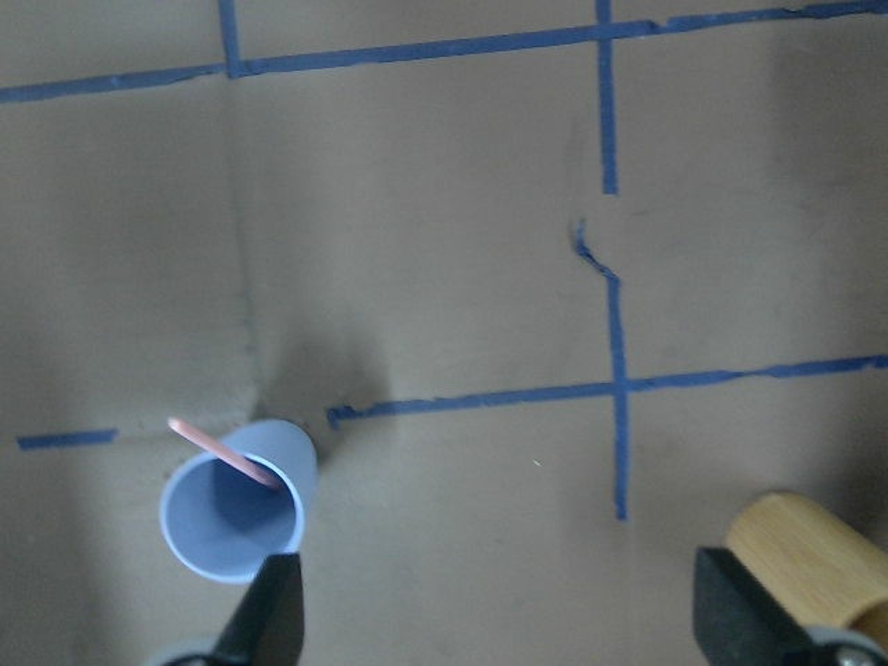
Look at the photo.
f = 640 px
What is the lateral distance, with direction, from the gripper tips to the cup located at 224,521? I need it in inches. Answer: Left by 6.0 inches
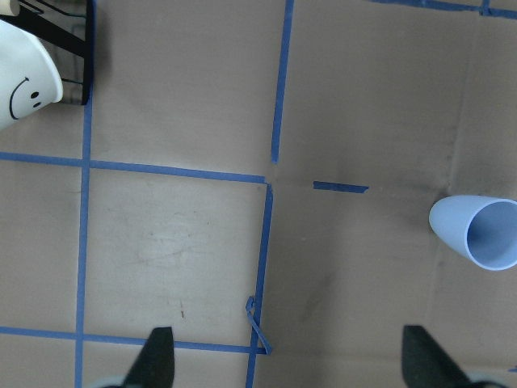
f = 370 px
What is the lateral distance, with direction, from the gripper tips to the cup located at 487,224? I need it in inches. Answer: Right by 10.7 inches
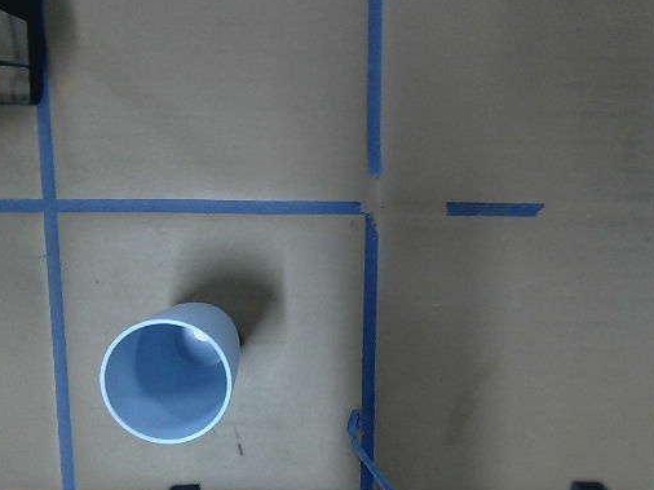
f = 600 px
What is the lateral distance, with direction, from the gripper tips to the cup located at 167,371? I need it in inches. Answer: Left by 5.5 inches
